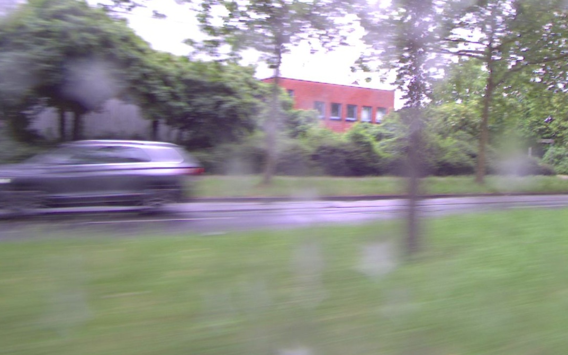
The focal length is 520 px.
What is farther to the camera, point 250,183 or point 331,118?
point 331,118

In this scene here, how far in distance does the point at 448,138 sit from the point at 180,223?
76.6 feet

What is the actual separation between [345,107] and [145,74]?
77.6 ft

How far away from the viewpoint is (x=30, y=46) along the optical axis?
2252 cm

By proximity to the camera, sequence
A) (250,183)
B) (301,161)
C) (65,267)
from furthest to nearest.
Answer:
(301,161) > (250,183) > (65,267)

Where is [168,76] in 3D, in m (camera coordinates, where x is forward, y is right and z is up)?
(25.17, -5.26, 4.53)

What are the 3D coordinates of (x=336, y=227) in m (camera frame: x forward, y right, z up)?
(7.84, 0.81, -0.73)

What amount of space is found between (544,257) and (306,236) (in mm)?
3049

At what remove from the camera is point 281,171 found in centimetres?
2580

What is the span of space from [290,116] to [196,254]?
1007 inches

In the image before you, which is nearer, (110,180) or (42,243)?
(42,243)

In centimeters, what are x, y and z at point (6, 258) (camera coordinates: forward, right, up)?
(662, -319, -90)

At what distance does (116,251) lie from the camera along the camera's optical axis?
22.5ft

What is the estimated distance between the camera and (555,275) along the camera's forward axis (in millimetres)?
4961

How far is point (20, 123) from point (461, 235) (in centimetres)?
2172

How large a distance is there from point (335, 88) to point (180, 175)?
28.8 meters

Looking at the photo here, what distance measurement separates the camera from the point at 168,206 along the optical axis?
12486 mm

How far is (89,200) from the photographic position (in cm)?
1180

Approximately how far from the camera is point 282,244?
663 centimetres

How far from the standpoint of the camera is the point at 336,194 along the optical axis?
17568 millimetres

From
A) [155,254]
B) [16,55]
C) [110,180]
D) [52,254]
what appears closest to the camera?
[155,254]

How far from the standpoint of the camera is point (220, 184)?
508 inches

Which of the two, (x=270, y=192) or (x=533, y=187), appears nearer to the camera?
(x=270, y=192)
